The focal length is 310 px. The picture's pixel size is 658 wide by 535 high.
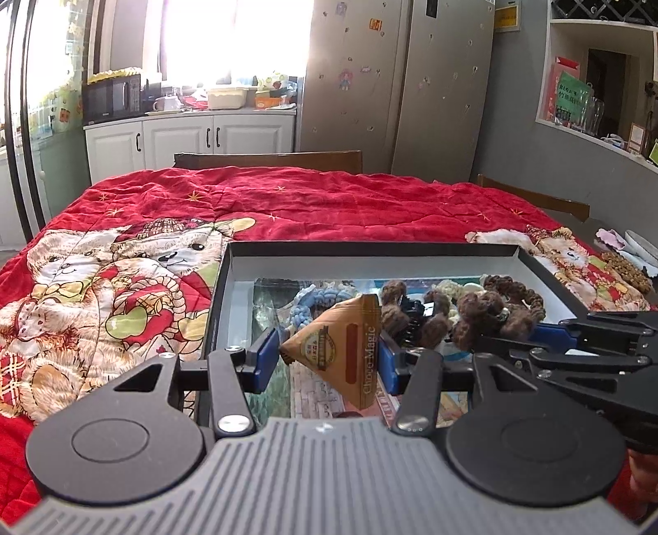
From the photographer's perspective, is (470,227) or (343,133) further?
(343,133)

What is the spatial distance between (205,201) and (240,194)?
5.6 centimetres

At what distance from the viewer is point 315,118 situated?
125.1 cm

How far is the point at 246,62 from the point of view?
170.0 cm

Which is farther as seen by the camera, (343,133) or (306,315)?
(343,133)

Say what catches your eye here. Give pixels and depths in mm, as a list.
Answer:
- Choco-Magic packet (345, 350): 141 mm

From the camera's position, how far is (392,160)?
1.393 meters

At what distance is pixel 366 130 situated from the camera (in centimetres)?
130.0

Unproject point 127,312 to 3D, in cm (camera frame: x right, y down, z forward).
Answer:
(-16.6, 4.2, 21.5)

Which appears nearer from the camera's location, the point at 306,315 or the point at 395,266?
the point at 306,315

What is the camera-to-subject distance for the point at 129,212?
1.198ft

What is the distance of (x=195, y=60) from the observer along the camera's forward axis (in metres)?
1.648

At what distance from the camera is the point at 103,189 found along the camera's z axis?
1.387 feet

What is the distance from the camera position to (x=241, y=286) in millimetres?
245

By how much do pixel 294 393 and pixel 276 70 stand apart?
1974 millimetres

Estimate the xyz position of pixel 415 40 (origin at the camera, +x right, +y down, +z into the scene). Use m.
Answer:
(0.411, -1.004, 1.085)

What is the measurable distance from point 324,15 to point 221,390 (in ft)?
4.651

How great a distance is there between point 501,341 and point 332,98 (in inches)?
51.22
